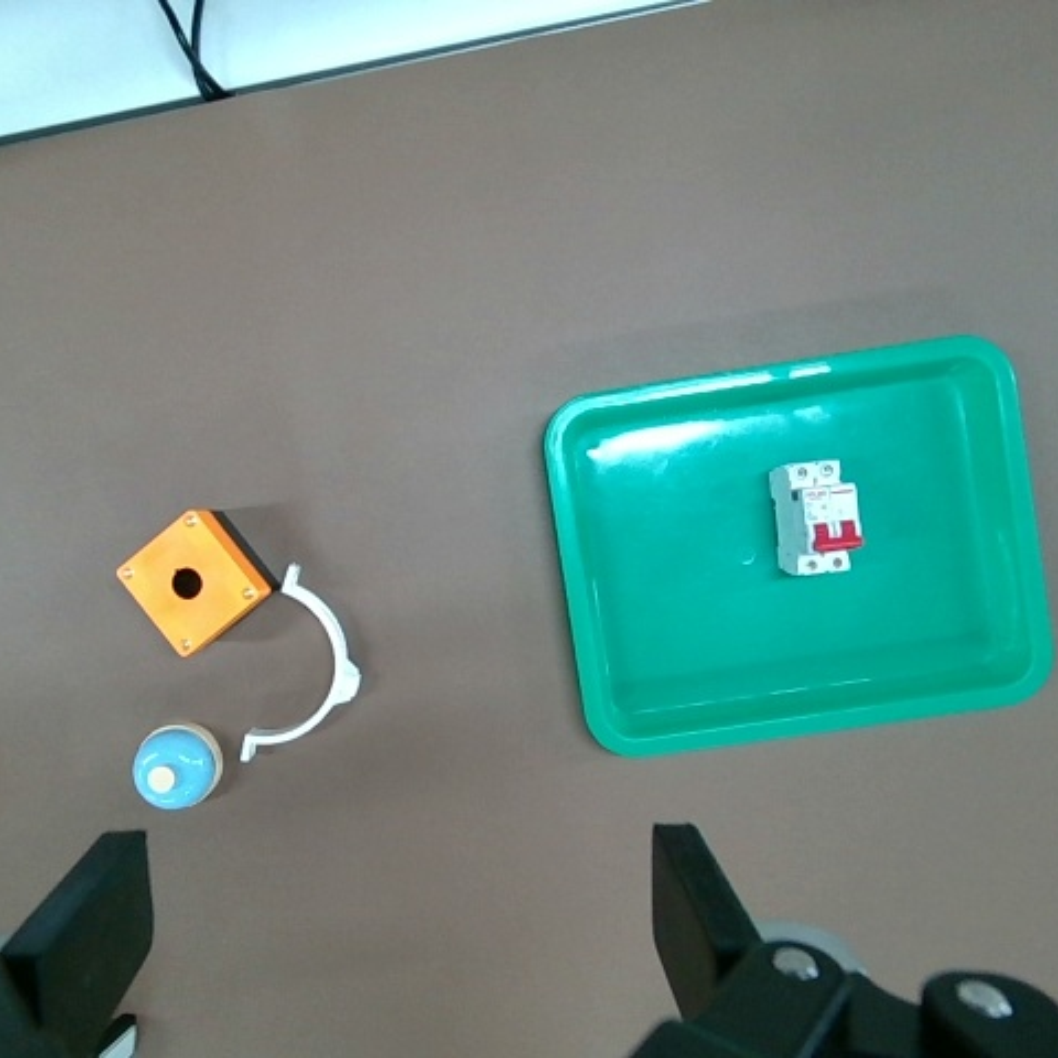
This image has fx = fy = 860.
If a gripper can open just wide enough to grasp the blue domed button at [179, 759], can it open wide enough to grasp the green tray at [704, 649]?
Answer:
no
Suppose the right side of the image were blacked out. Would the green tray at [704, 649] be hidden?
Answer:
yes
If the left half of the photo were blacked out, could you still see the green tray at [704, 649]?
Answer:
yes
